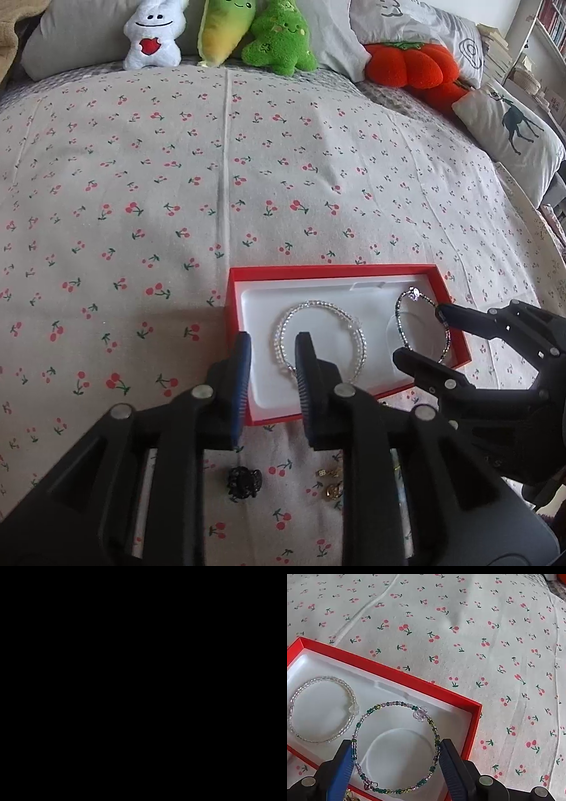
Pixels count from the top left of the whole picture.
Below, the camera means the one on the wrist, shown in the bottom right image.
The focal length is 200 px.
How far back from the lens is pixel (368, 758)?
13.1 cm.
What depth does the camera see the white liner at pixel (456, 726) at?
14.8 cm.
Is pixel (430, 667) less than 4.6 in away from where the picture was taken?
No.
